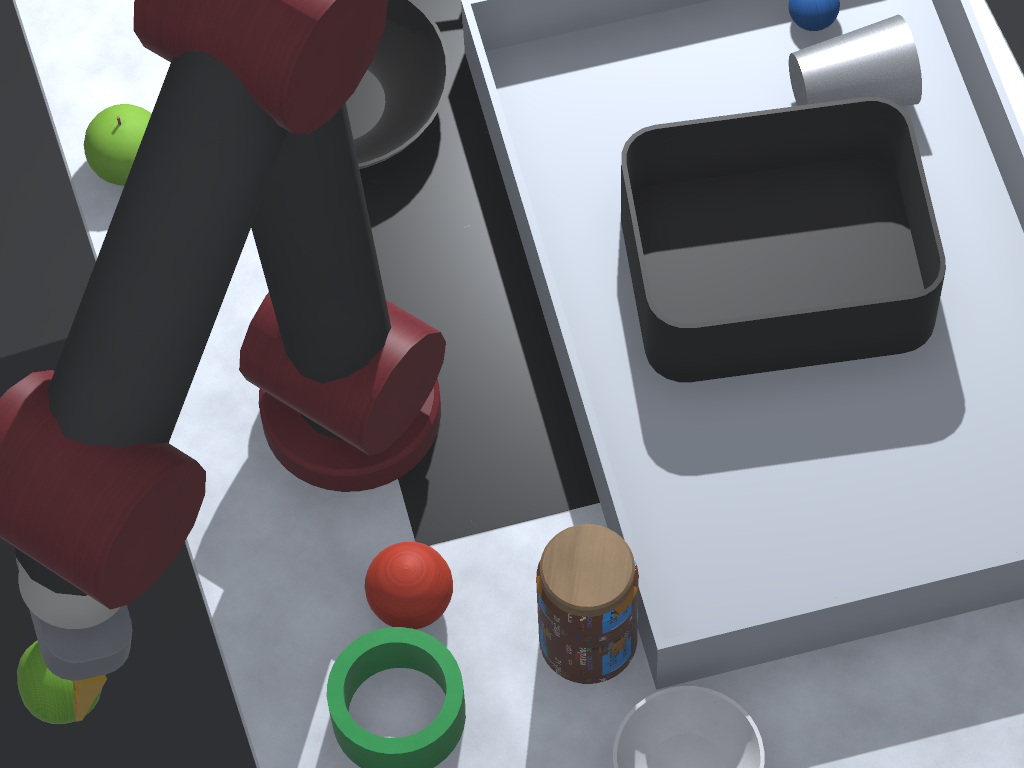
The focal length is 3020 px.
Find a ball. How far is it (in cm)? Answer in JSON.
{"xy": [408, 585], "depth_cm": 223.9}
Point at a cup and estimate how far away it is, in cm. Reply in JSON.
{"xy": [860, 66], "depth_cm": 244.1}
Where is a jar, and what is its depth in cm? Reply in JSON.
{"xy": [587, 604], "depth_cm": 214.9}
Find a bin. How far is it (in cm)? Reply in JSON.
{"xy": [780, 239], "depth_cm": 243.9}
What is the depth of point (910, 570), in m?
2.299
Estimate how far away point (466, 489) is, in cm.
234.5
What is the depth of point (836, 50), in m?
2.447
